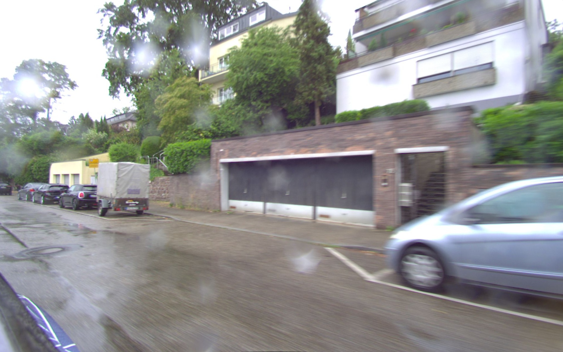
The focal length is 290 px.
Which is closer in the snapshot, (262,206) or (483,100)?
(262,206)

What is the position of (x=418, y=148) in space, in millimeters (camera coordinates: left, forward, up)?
(-3909, 8081, 700)

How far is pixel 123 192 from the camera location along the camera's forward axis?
40.9 feet

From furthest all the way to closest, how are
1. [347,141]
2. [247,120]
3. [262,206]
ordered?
1. [247,120]
2. [262,206]
3. [347,141]

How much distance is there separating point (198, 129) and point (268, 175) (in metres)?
7.84

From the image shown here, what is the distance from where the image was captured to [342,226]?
395 inches

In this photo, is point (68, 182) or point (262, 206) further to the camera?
point (68, 182)

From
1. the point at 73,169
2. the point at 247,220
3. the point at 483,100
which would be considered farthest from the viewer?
the point at 73,169

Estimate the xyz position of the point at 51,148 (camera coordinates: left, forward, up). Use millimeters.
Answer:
(29396, 38145, 3372)

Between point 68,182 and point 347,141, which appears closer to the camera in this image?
point 347,141

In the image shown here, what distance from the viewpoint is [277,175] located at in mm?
12137

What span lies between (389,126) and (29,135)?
5522 centimetres

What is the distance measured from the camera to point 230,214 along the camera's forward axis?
45.6ft

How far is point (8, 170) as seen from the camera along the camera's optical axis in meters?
47.6

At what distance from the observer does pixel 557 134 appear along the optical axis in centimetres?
652

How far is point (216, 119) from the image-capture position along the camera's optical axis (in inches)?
740

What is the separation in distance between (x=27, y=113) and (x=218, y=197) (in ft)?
174

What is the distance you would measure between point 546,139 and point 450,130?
2159 millimetres

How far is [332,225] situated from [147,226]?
6.81 metres

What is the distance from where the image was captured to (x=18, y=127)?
48.8m

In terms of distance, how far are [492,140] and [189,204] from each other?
13.2m

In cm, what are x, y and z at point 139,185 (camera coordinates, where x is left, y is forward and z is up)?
(609, 1294, -44)

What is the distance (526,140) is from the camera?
7.40 metres
